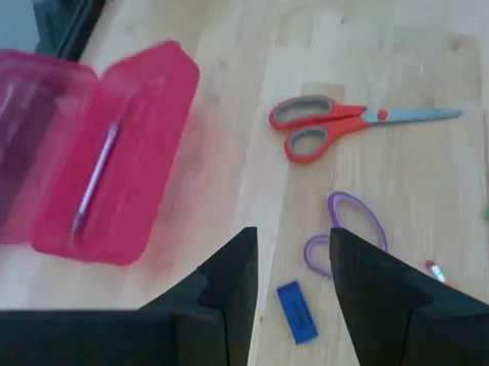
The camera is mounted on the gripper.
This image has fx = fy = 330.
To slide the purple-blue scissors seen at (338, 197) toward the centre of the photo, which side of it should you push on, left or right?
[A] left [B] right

[B] right

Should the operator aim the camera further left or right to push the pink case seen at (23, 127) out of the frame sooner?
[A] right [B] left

[A] right

